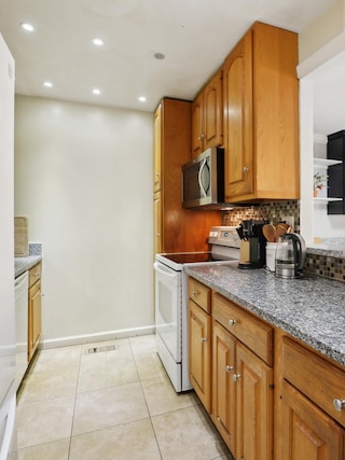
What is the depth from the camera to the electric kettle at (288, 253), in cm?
162.3
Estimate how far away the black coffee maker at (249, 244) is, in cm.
198.0
